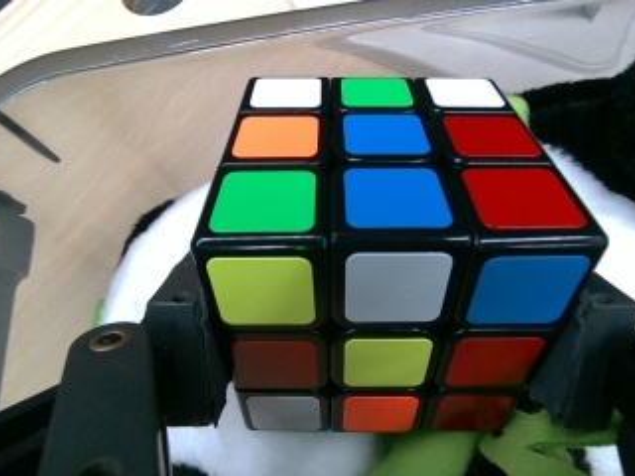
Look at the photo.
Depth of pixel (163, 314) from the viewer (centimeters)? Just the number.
7.2
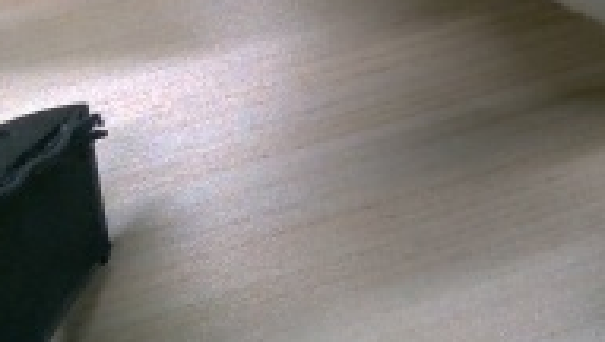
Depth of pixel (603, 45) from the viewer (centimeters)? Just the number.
10.7
